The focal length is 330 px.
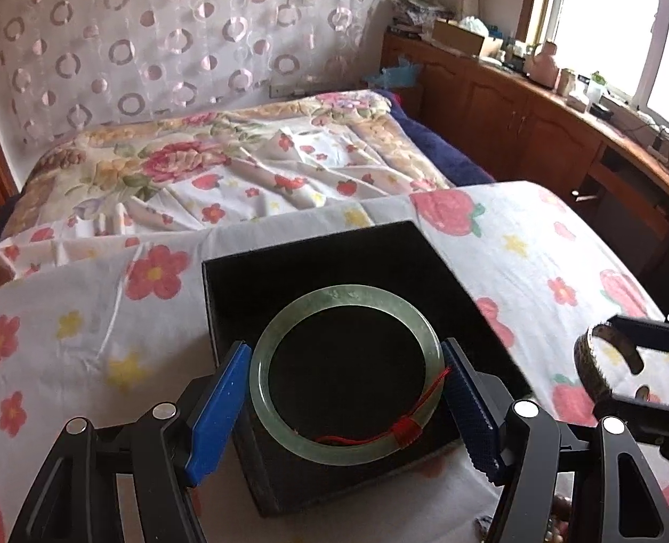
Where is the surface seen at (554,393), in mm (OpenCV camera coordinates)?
(151, 87, 179)

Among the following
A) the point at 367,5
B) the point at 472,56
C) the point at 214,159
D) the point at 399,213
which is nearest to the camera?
the point at 399,213

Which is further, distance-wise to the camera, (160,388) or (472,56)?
(472,56)

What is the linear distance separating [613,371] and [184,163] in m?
0.991

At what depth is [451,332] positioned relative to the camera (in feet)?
0.560

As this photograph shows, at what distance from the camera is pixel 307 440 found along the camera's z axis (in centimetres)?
10.1

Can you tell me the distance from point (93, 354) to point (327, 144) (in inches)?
34.80

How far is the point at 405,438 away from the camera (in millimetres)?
94

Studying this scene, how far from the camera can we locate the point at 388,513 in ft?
0.437

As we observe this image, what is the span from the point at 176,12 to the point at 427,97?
4.797ft

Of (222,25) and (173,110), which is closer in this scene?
(222,25)

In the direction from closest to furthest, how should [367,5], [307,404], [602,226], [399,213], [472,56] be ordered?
[307,404] < [399,213] < [602,226] < [472,56] < [367,5]

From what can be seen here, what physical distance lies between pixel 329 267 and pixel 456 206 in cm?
18.4

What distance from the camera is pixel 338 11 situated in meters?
1.457

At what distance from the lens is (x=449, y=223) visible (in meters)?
0.292

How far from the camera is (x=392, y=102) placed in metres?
1.183

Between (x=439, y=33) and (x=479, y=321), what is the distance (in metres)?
1.837

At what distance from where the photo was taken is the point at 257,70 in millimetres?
1598

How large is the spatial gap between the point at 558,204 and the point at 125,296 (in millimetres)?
475

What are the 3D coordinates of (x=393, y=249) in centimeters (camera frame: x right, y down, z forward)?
(3.6, -1.4, 19.8)

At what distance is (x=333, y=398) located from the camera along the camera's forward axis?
16.9 centimetres

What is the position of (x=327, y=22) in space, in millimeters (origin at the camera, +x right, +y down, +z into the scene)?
(-56, -1434, 1493)

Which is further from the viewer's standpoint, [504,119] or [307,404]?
[504,119]
